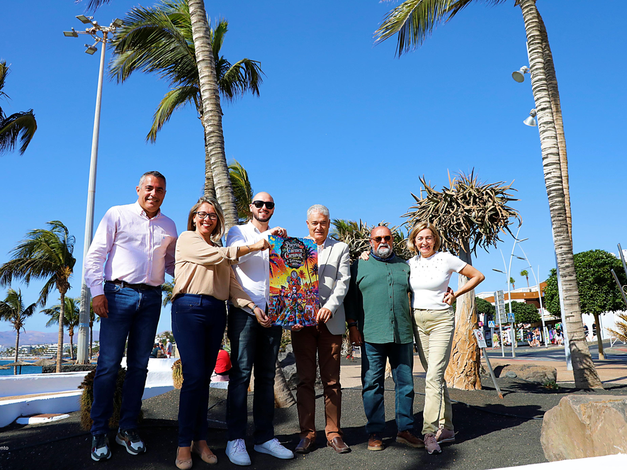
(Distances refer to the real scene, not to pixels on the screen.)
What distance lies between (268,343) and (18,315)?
3581 centimetres

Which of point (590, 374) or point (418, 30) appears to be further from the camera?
point (418, 30)

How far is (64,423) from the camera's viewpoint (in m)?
5.00

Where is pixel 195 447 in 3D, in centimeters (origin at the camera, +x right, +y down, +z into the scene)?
(-88, 159, 356)

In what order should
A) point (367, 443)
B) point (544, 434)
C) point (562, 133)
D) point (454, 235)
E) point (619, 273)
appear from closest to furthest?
point (544, 434)
point (367, 443)
point (454, 235)
point (562, 133)
point (619, 273)

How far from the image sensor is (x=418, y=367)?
48.9 ft

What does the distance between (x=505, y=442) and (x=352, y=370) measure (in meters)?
11.2

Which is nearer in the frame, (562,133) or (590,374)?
(590,374)

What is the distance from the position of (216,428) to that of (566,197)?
29.6 ft

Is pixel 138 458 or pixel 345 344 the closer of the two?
pixel 138 458

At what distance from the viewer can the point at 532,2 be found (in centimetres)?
900

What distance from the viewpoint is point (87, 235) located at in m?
13.2

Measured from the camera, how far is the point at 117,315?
3511mm

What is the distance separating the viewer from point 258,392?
369cm

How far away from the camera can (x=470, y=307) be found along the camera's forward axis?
6.87 metres

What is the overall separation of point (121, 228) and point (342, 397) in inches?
145

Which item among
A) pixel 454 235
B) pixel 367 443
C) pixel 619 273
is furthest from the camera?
pixel 619 273

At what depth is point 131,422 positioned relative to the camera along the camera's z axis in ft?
11.9

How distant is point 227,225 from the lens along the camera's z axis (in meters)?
6.09

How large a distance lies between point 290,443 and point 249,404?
6.65ft

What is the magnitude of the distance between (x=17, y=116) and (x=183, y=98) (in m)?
5.27

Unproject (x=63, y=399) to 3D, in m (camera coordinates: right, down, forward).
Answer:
(-3.55, 2.34, 6.81)

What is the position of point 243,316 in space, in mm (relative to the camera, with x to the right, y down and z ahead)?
(-534, 626, 3635)
